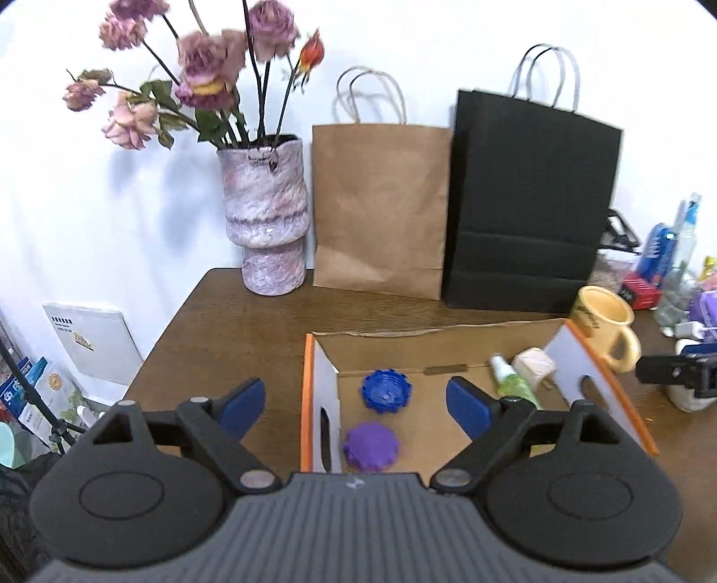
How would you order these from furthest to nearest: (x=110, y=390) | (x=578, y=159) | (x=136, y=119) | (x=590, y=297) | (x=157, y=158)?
(x=110, y=390)
(x=157, y=158)
(x=590, y=297)
(x=578, y=159)
(x=136, y=119)

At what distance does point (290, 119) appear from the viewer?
0.471m

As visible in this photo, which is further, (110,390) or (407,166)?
(110,390)

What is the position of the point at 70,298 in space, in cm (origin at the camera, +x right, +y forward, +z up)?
(-86.2, 73.0, 0.3)

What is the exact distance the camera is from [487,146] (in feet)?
1.254

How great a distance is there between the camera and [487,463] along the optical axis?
6.4cm

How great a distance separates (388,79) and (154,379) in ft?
1.776

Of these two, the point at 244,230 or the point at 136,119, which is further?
the point at 244,230

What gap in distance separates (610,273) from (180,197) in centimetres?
80.6

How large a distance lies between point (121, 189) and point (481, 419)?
74.5 cm

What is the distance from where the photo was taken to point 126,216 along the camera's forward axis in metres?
0.581

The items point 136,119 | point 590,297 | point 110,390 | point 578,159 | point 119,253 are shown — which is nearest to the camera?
point 136,119

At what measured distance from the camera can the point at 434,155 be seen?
0.436 meters

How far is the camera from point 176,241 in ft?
2.011

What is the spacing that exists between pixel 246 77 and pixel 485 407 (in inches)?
21.68

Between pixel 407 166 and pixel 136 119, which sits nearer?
pixel 136 119

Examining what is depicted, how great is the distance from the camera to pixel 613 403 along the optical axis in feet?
0.900

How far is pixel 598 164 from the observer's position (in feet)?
1.188

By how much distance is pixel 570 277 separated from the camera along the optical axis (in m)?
0.467

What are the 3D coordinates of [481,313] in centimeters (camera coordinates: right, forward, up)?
(19.6, 50.5, -2.3)

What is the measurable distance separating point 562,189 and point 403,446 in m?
0.400

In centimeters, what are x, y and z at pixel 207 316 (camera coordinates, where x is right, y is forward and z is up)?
(-23.4, 48.7, -2.7)

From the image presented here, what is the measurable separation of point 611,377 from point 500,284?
9.26 inches
